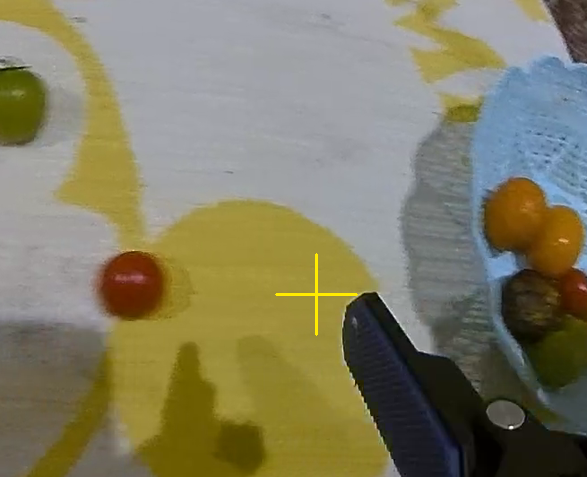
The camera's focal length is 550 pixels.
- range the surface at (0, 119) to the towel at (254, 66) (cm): 13.9
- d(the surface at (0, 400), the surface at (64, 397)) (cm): 2.7
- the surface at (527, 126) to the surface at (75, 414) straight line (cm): 29.3
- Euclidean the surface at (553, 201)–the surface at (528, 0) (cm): 18.2
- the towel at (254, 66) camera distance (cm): 29.0
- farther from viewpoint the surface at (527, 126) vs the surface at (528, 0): surface at (528, 0)
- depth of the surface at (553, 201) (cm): 33.2
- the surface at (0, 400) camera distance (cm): 20.0
